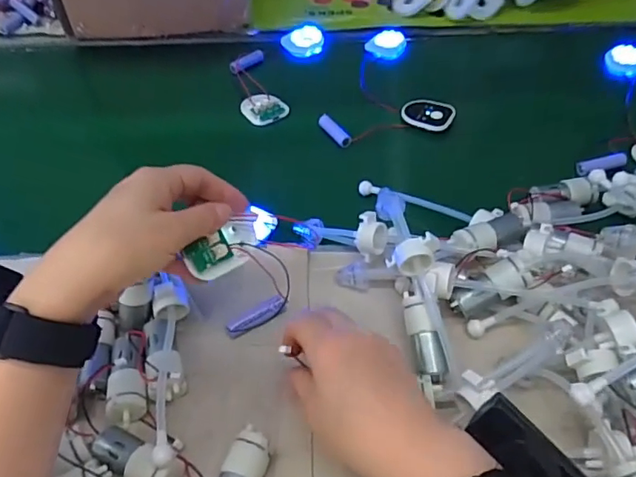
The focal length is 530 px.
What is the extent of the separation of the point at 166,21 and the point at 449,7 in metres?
0.409

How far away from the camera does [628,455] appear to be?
31.2 centimetres

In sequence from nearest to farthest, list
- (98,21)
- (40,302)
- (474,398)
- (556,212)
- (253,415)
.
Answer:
(40,302) → (474,398) → (253,415) → (556,212) → (98,21)

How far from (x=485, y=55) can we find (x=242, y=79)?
17.04 inches

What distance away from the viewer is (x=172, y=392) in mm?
371

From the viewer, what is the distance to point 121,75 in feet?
2.737

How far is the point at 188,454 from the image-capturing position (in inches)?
14.16

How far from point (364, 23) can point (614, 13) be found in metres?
0.376

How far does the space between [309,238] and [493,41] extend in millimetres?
586

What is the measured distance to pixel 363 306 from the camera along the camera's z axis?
43.9cm

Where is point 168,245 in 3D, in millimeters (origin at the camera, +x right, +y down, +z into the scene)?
(-84, 4, 294)

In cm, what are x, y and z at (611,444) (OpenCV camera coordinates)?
(18.0, 12.6, 32.2)

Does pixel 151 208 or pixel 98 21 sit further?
pixel 98 21

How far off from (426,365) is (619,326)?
0.420ft

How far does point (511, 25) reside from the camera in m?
0.764

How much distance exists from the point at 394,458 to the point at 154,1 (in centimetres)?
67.6

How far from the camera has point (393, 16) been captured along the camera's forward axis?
77.9 centimetres

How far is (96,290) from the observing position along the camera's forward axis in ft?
0.889

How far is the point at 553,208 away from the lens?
48.5cm

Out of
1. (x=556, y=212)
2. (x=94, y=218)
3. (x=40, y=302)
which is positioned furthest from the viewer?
(x=556, y=212)

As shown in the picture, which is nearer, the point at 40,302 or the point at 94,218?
the point at 40,302

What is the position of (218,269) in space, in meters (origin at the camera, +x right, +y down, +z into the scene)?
(-0.067, 0.021, 0.356)

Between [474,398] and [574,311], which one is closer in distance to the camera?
[474,398]
